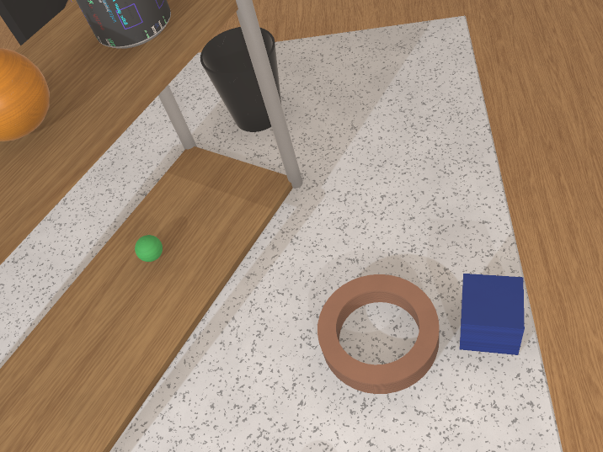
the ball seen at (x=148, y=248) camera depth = 0.63 m
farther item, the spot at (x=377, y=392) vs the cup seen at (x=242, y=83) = the cup seen at (x=242, y=83)
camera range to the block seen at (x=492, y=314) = 0.49 m
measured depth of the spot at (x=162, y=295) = 0.62 m
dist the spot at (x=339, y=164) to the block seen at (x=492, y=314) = 0.28 m
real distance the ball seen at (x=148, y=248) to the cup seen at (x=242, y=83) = 0.22 m
